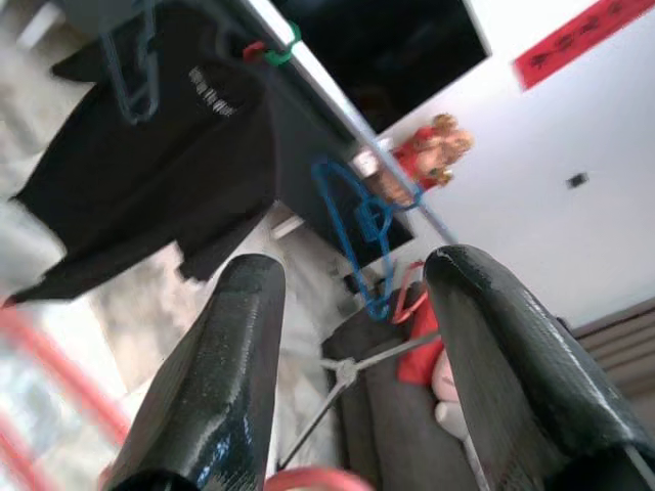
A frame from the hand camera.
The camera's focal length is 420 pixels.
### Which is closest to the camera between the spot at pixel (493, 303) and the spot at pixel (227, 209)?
the spot at pixel (493, 303)

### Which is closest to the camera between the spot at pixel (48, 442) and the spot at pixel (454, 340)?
the spot at pixel (454, 340)

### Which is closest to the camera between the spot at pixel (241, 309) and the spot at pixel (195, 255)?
the spot at pixel (241, 309)

